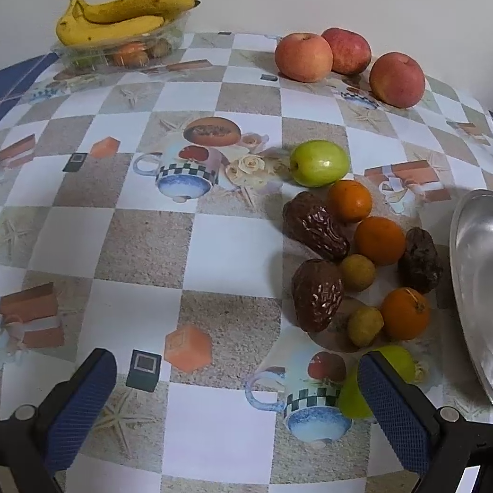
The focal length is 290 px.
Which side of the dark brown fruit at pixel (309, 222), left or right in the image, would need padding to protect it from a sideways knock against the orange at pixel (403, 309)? Right
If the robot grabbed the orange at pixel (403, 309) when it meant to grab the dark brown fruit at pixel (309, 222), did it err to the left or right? Right
